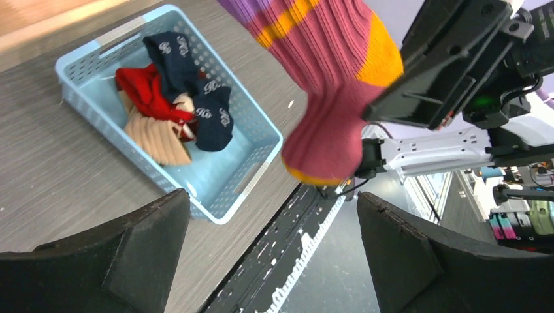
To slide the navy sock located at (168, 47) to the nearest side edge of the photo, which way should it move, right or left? left
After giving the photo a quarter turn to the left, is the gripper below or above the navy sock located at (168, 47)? above
